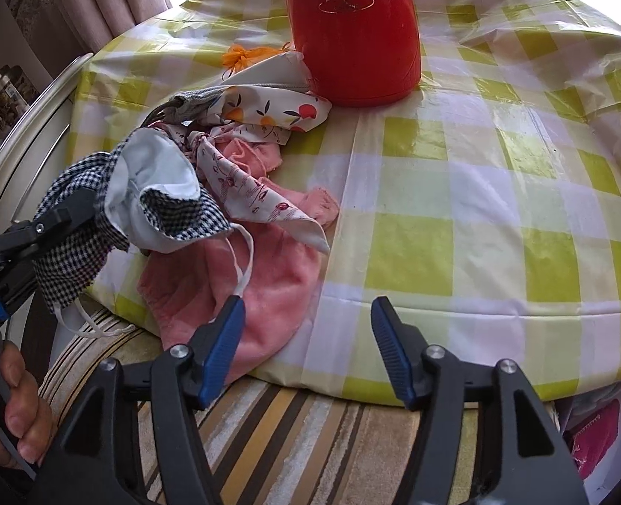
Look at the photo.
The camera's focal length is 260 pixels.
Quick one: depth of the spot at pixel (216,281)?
Roughly 0.161 m.
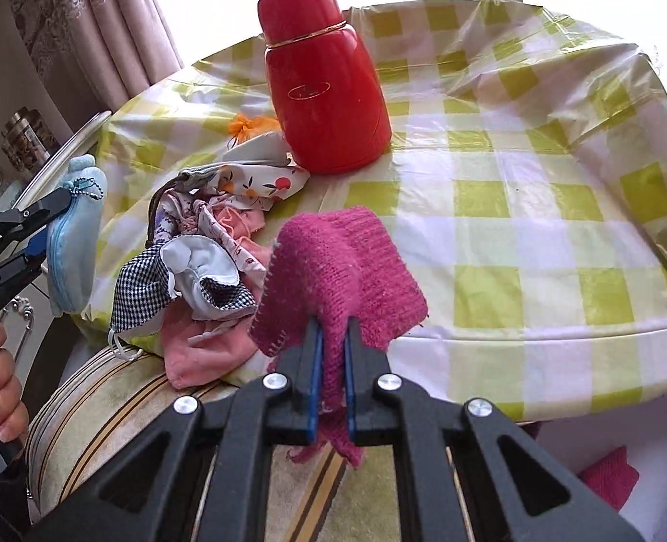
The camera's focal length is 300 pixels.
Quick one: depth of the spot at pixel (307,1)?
Roughly 0.196 m.
